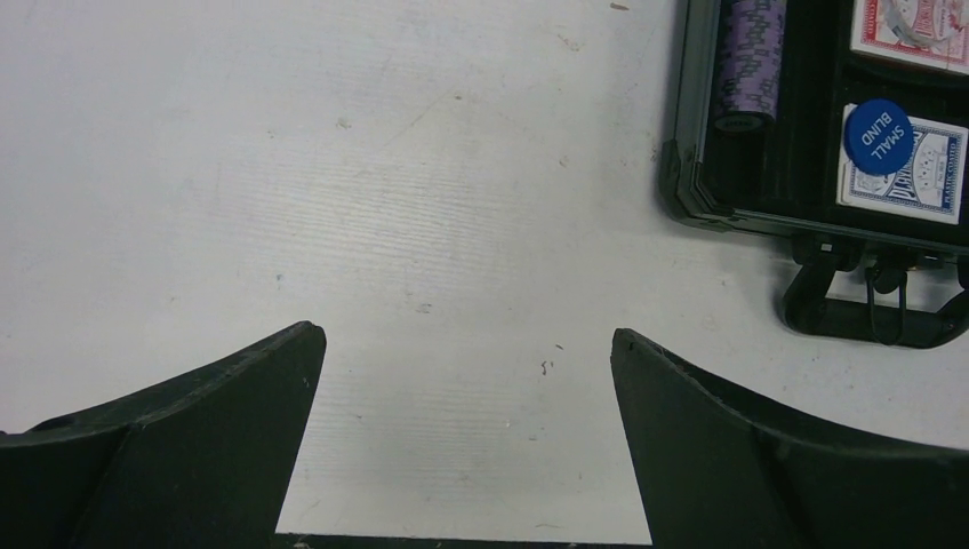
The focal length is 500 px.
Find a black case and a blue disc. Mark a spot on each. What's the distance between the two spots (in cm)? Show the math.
Black case: at (745, 182), depth ≈ 30.8 cm
Blue disc: at (879, 136), depth ≈ 31.0 cm
Difference across the image ≈ 9.2 cm
Depth difference = 31.0 − 30.8 = 0.2 cm
Distance = √(difference across the image² + depth difference²) = √(9.2² + 0.2²) = 9.2 cm
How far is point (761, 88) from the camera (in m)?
0.283
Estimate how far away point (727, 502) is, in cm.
7.8
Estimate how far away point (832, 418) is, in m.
0.336
